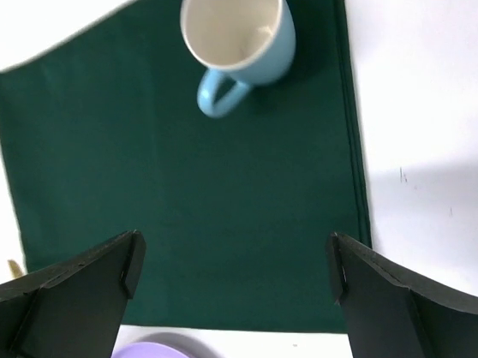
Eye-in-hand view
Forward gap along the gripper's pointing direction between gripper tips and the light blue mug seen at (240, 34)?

around 24.1 cm

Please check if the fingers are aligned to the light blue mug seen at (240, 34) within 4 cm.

yes

